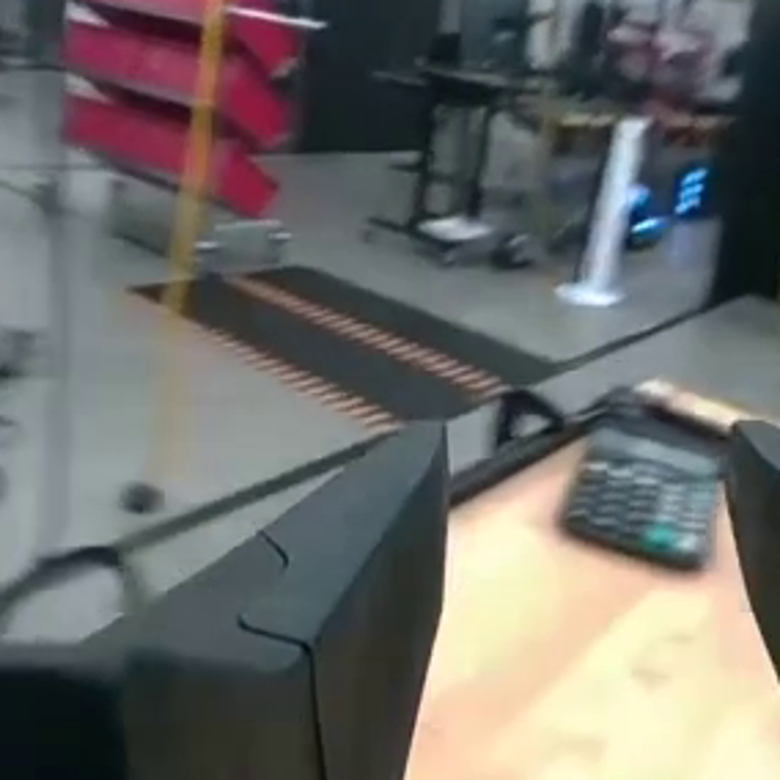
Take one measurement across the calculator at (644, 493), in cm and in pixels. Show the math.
Real size ≈ 11.4 cm
Edges: (576, 472), (713, 515)
Size in the image = √((713 − 576)² + (515 − 472)²) = 144 px
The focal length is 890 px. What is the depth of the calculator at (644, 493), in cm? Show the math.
Distance = focal length × real size / size in the image = 890 × 11.4 / 144 = 70.5 cm
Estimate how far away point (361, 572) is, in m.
0.067
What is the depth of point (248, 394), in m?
2.892
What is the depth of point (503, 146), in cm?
538.8
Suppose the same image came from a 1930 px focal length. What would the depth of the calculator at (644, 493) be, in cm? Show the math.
Distance = focal length × real size / size in the image = 1930 × 11.4 / 144 = 152.8 cm
